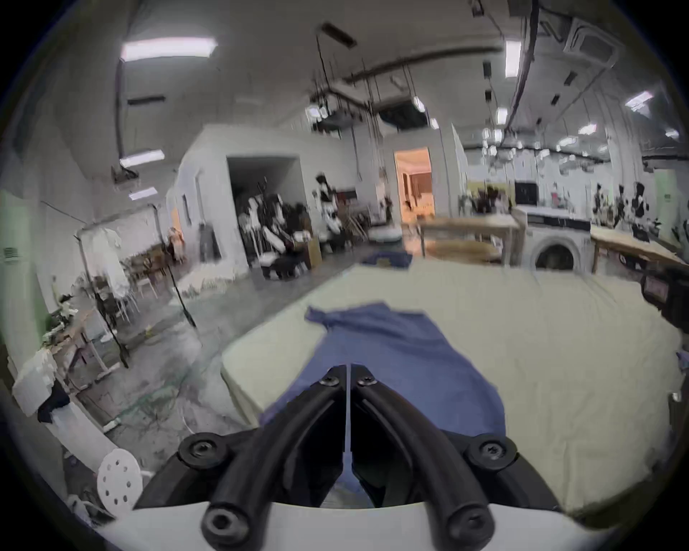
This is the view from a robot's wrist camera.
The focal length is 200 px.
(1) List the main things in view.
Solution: In view are a black gripper, a blue garment on a large pale-covered surface, a white front-loading washing machine, tables, a clothes rack, ceiling lights and an orange-lit doorway.
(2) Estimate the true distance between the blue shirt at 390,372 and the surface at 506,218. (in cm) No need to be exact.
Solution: 178
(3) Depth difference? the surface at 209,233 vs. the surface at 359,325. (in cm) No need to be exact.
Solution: 282
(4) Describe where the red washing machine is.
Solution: The washing machine is white rather than red, and it stands in the background on the right, beyond the pale-covered surface.
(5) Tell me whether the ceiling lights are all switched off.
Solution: No, several of the ceiling lights are on.
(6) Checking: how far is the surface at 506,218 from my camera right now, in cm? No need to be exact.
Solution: 139
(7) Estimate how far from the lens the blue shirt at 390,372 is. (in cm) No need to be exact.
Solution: 43
